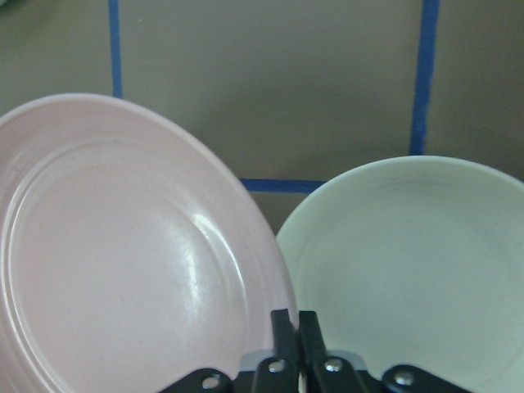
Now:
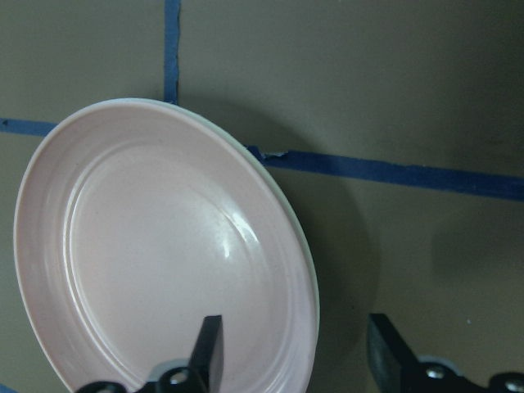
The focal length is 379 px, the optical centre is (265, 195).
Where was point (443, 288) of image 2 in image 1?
out of view
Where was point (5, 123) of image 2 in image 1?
hidden
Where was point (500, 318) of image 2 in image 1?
out of view
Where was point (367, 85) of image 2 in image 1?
out of view
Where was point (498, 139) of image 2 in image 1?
out of view
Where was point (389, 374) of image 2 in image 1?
on the gripper
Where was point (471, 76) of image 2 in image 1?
out of view
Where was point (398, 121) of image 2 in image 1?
out of view
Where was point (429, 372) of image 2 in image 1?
on the gripper
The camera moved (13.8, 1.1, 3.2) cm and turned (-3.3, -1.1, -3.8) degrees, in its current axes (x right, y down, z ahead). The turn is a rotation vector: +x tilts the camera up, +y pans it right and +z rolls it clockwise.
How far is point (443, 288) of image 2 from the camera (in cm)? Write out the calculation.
In image 1: out of view, so can't triangulate
Depth by eye ~ 18.5 cm
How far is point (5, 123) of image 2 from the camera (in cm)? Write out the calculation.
In image 1: hidden, so can't triangulate
Depth by eye ~ 28.0 cm
